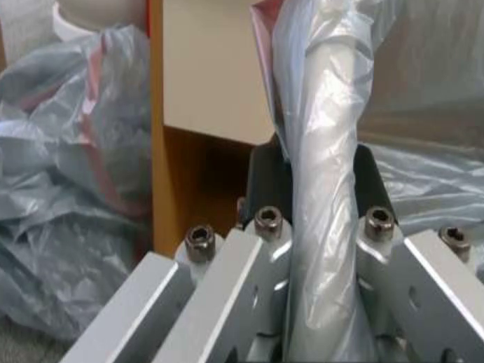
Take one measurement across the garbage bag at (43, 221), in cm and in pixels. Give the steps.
Physical size ≈ 40.6 cm
Opposite edges: (43, 48), (43, 331)
Size in the image = 331 - 48 = 283 px
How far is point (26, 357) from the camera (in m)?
0.432
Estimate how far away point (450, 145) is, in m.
0.208
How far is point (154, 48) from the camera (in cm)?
33.1
